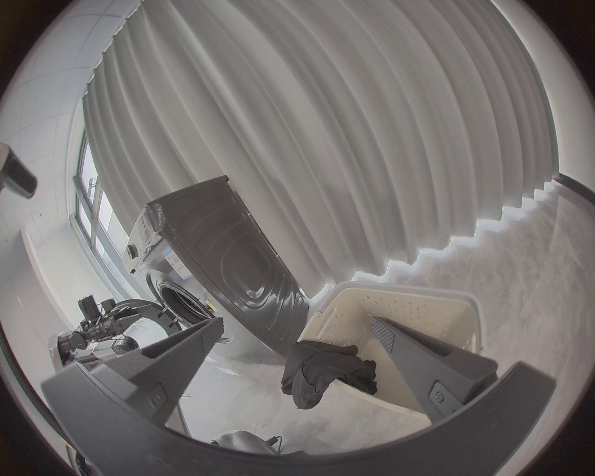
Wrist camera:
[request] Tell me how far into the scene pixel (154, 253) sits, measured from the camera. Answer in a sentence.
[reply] It's 0.400 metres away.
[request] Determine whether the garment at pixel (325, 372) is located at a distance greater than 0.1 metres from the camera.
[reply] yes
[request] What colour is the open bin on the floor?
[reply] The bin is a pale cream colour.
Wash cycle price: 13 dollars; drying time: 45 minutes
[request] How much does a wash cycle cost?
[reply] A wash cycle costs 13 dollars.
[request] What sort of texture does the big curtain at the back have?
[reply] Long, wavy vertical pleats
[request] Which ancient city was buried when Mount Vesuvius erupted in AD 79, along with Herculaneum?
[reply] Pompeii was buried by that eruption.
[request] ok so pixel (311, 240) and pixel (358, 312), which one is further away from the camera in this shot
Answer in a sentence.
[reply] I think pixel (311, 240).
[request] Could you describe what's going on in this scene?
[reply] A gripper's two dark jaws reach into view in front of a pale open bin with a dark piece of fabric draped over its edge. Behind it are a front-loading machine with its round door open and a long pleated curtain, with a window on the left. Part of another robotic-looking device is visible at the lower left.
